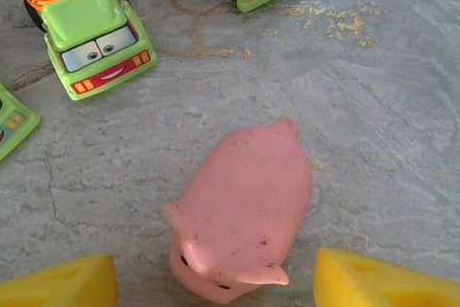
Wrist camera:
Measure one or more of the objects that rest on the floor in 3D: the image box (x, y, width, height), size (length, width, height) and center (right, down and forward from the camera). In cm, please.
pink toy pig: [163, 117, 151, 187], [4.8, 3.0, 2.8], [0.4, 1.4, 10.3] cm

